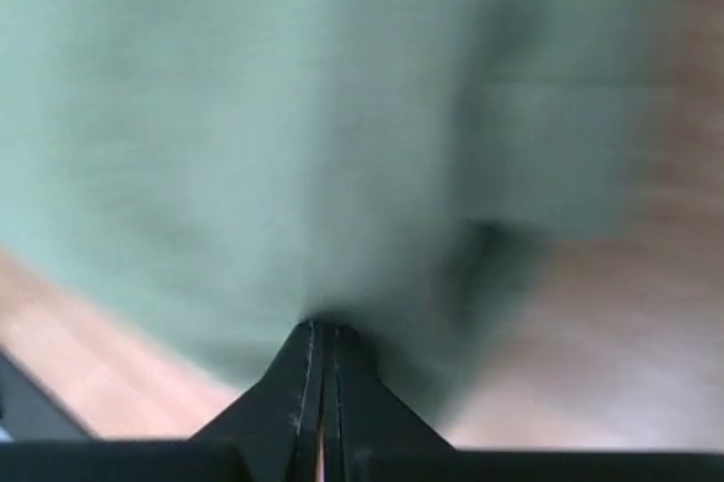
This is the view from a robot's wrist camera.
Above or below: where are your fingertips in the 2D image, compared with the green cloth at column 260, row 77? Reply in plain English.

In the 2D image, the fingertips are below the green cloth at column 260, row 77.

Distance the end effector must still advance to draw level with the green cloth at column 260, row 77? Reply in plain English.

Looking down the gripper's axis, the fingertips are behind the green cloth at column 260, row 77 by 2.4 centimetres.

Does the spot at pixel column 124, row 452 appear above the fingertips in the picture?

No.

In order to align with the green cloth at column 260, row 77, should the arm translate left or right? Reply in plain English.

Relative to my fingers, the green cloth at column 260, row 77 is on my left.

